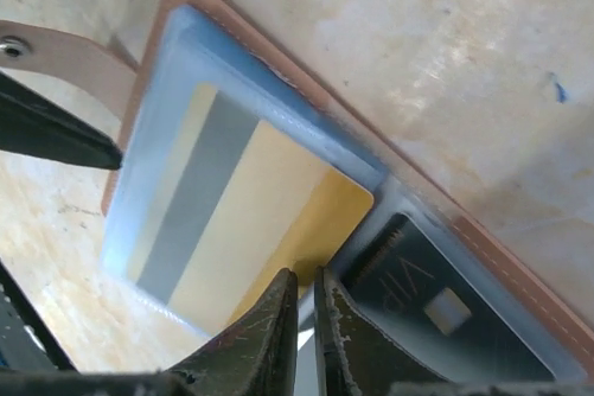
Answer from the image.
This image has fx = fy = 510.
how far r the fingers from the dark card
Use a full sentence. -> The separation between the fingertips and the dark card measures 3.1 centimeters.
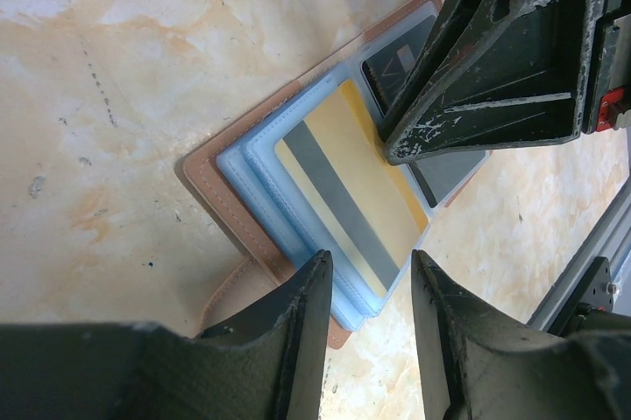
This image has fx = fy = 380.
how far r the fingers from the black credit card at (386, 67)
Use a full sentence. -> The separation between the fingertips and the black credit card at (386, 67) measures 9.0 centimeters.
